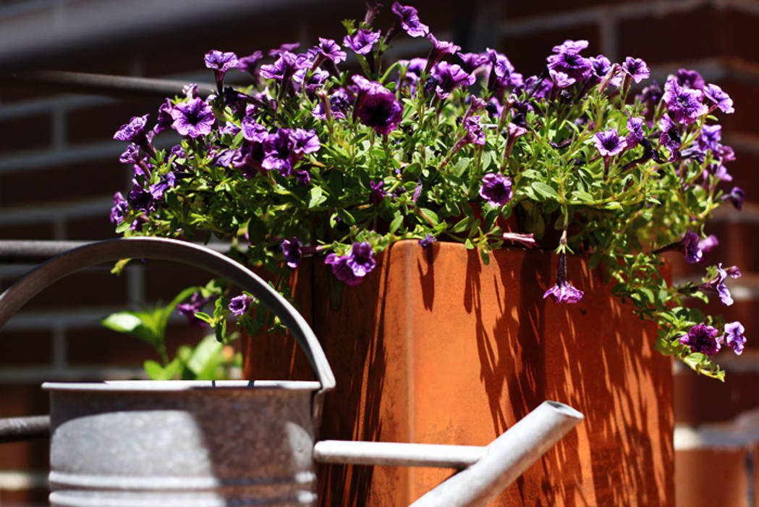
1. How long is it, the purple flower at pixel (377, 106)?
about 5.0 centimeters
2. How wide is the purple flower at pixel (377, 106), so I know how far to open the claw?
about 3.2 centimeters
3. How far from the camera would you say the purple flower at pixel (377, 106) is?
about 94.6 centimeters
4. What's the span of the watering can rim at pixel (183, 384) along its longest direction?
about 19.1 centimeters
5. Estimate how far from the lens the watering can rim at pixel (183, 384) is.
about 88.9 centimeters
